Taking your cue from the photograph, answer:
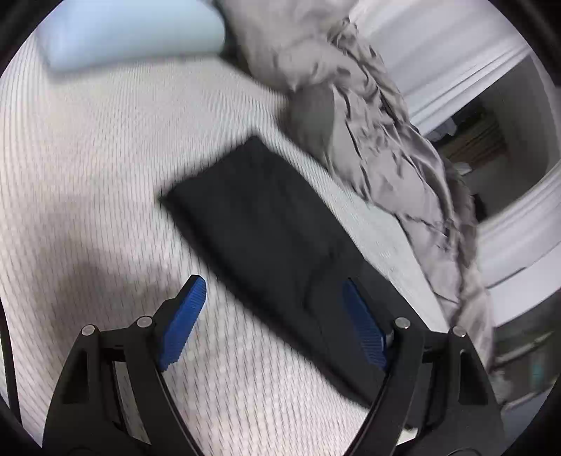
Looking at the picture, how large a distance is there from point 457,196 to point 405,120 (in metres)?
0.361

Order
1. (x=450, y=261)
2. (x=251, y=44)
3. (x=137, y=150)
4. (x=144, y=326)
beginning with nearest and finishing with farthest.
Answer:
(x=144, y=326), (x=137, y=150), (x=251, y=44), (x=450, y=261)

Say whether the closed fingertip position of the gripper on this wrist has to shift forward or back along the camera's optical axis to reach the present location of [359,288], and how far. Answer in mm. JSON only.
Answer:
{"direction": "back", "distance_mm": 37}

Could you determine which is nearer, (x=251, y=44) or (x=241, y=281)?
(x=241, y=281)

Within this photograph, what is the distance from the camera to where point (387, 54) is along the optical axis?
887 millimetres

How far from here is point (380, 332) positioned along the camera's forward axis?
0.066 metres

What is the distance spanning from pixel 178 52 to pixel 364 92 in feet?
1.385

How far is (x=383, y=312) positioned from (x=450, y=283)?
0.679 metres

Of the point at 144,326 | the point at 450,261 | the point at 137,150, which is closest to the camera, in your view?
the point at 144,326

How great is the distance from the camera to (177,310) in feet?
0.258

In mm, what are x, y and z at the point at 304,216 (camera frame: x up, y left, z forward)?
(9, -34, 250)

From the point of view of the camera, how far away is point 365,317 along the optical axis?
7.8cm

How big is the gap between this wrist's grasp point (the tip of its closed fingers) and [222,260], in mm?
59

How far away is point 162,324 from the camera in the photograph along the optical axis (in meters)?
0.069

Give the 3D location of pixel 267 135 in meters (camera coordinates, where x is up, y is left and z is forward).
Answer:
(0.135, 0.012, 0.314)

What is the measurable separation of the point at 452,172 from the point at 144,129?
3.160 feet

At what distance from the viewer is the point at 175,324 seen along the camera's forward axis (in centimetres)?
7.3

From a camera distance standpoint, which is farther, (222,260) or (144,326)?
(222,260)

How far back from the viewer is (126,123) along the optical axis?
165 mm

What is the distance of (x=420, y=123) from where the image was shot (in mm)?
1094

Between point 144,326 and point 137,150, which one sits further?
point 137,150

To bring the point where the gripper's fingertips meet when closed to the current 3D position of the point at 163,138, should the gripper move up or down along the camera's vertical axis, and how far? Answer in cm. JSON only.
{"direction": "up", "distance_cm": 12.4}

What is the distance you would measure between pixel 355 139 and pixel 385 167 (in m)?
0.113

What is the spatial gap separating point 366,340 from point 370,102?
55.7cm

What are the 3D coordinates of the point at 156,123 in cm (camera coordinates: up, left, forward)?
(10.8, 12.7, 19.1)

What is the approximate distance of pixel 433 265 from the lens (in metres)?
0.494

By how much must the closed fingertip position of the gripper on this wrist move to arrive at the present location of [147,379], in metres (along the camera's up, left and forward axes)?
(-0.011, 0.037, -0.087)
